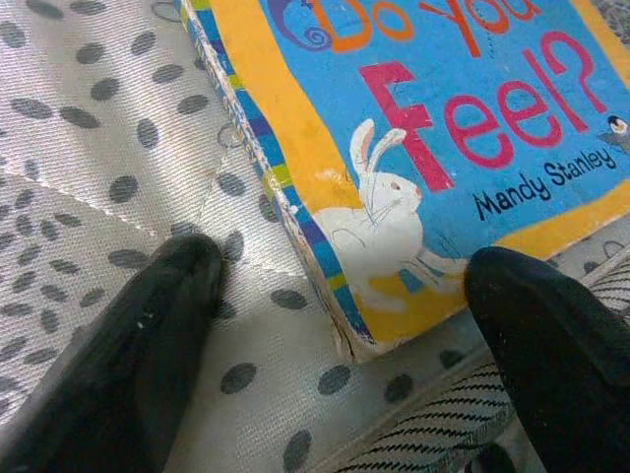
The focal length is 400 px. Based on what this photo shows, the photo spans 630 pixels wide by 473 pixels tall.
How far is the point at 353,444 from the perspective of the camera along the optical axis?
0.09 meters

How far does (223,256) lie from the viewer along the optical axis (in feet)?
0.34

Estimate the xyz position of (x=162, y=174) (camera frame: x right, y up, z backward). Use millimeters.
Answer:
(-41, 16, -105)

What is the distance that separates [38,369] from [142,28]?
0.297 feet

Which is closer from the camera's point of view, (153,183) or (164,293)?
(164,293)

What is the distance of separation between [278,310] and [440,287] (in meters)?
0.04

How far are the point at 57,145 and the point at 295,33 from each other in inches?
2.70

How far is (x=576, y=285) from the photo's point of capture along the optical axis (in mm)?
74

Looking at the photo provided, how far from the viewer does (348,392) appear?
97 millimetres

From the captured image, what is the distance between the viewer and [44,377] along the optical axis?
2.52 inches

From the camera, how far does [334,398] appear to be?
3.76 inches

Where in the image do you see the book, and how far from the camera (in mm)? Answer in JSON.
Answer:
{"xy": [413, 147], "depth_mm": 111}

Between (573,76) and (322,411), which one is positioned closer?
(322,411)

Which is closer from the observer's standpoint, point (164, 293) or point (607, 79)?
point (164, 293)

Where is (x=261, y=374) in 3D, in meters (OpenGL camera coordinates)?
(-0.013, -0.033, -0.095)

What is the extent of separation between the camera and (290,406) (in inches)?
3.66

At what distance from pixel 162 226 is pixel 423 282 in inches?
2.64

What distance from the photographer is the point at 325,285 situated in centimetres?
9.3
